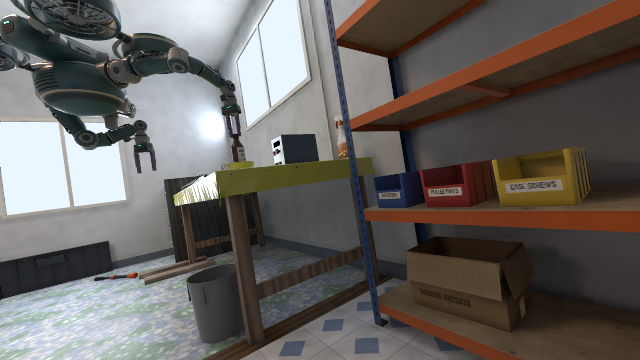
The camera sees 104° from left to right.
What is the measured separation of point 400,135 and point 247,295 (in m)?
1.013

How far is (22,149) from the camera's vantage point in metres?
2.579

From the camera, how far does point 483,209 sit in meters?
0.661

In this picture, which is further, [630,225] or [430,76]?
[430,76]

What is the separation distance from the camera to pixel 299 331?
106.6cm

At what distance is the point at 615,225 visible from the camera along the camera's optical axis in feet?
1.548

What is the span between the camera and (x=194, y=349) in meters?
1.055

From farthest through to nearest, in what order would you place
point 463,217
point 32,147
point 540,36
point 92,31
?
point 32,147
point 92,31
point 463,217
point 540,36

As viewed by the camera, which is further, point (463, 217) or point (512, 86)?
point (512, 86)

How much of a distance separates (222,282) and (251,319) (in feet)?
0.661

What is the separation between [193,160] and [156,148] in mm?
451

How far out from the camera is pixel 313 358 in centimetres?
88.7

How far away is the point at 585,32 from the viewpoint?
0.474 m

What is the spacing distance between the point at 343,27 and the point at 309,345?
1.243 m

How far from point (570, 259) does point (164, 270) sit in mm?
2857

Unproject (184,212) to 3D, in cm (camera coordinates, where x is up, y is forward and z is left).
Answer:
(-31.7, 244.3, 132.1)

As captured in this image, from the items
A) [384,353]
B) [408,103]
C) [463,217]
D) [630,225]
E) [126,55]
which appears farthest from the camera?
[126,55]

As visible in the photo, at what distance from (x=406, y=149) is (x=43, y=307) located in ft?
9.410

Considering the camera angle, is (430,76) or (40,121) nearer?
(430,76)

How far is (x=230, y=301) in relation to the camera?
3.638 feet

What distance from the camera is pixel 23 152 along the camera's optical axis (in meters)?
2.581

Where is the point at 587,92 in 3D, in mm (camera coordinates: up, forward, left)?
(266, 763, -814)

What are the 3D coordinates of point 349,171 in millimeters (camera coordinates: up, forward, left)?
(45, 1337, -157)
